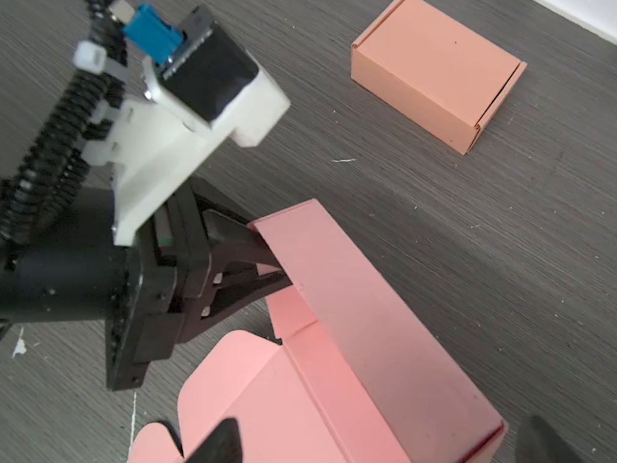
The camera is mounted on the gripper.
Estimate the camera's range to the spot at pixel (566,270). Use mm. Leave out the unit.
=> 339
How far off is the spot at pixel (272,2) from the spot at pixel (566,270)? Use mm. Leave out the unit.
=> 427
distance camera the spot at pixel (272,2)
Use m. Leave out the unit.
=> 0.485
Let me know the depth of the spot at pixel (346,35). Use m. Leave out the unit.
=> 0.459
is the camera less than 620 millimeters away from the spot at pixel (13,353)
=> yes
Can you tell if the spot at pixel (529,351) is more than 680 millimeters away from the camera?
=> no
